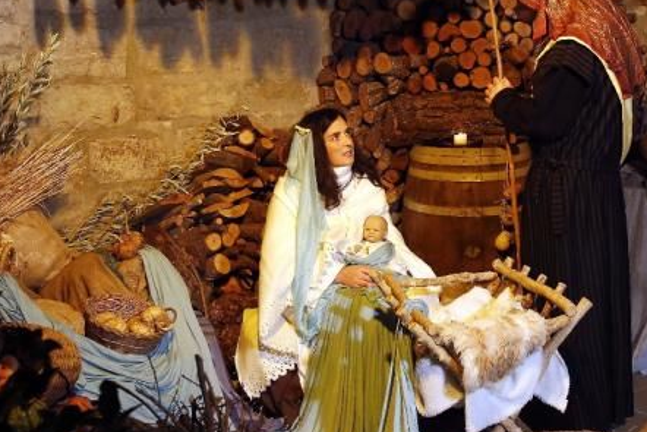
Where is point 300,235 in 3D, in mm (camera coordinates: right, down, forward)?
(-78, 68, 3743)

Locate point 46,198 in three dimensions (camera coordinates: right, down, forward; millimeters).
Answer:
(-1160, -79, 4458)

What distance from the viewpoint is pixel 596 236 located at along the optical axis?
3.92 meters

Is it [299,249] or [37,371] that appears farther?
[299,249]

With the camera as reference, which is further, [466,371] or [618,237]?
[618,237]

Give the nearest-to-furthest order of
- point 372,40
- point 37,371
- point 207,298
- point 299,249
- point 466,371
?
point 37,371 → point 466,371 → point 299,249 → point 207,298 → point 372,40

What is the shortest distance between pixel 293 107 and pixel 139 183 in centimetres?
102

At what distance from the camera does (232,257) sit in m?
4.85

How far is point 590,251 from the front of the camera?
3.91 m

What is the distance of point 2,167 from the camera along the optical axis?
4.18 m

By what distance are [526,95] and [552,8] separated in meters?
0.36

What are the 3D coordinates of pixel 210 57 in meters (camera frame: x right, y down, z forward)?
(-0.57, -0.80, 5.21)

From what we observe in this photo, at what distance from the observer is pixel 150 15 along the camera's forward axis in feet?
16.2

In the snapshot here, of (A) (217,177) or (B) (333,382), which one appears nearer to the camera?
(B) (333,382)

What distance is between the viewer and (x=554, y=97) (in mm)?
3770

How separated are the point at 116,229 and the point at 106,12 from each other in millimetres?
1004

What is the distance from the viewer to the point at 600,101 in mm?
3884

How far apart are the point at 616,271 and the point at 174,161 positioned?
2.27m

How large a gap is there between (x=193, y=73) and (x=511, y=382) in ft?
8.54

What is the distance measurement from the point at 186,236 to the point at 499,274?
1.64m

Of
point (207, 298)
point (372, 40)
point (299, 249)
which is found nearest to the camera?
point (299, 249)

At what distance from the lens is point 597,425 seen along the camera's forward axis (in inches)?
158

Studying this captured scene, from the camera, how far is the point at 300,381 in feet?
12.7
